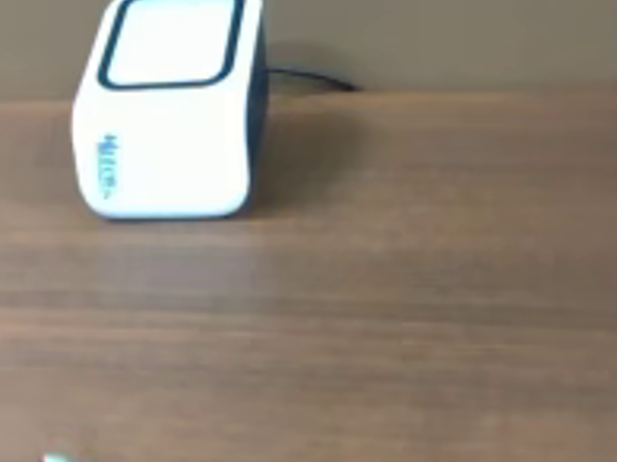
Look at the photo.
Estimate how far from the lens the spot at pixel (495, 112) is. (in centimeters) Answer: About 59.6 cm.
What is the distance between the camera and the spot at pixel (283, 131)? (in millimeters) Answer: About 602 mm.
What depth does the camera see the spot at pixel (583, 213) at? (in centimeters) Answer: About 49.5 cm.
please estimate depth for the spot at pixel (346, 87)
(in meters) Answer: About 0.641 m.
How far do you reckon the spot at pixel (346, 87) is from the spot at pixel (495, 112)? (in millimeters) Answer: About 98 mm.
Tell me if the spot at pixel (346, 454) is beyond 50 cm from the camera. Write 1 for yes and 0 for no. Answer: 0
